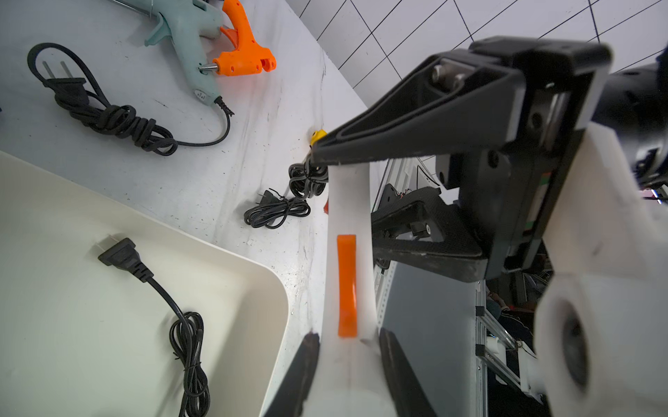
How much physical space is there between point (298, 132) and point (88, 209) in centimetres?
30.1

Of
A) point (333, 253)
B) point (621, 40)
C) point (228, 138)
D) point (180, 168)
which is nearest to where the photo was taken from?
point (333, 253)

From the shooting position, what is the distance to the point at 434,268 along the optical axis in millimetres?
139

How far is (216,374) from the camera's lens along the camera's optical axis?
26.5 cm

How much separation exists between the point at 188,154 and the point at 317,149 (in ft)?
0.893

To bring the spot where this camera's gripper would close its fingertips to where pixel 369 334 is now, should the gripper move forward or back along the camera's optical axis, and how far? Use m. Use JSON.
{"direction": "back", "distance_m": 0.018}

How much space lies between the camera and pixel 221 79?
0.357 m

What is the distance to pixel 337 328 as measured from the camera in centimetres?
7.8

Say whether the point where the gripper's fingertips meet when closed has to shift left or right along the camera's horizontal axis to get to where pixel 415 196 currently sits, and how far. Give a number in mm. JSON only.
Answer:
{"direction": "right", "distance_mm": 48}

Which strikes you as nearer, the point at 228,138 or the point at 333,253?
the point at 333,253

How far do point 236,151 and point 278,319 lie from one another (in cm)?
23.0

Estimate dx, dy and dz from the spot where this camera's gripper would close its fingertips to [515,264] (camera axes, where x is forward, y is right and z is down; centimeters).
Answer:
(2.5, 8.7, -2.4)

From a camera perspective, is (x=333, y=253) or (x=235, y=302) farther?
(x=235, y=302)

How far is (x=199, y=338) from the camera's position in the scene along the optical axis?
0.803 ft

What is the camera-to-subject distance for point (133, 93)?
276mm

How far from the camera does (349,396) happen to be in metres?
0.058

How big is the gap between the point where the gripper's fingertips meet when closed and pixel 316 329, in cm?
30.6

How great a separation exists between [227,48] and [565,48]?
42.3 centimetres

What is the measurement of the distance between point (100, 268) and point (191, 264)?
0.074m

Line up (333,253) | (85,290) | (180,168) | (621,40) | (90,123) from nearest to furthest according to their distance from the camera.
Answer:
(333,253), (85,290), (90,123), (180,168), (621,40)

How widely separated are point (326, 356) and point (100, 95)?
34.0 cm

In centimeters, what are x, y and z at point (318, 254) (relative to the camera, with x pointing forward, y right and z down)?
(40.4, -4.6, 7.3)

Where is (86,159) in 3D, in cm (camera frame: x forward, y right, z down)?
(23.6, -26.1, -4.7)

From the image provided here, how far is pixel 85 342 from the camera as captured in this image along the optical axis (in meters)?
0.207

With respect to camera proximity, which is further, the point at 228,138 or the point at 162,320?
the point at 228,138

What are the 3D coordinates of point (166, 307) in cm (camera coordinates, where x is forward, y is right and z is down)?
(25.0, -19.1, 9.9)

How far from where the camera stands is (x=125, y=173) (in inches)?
9.99
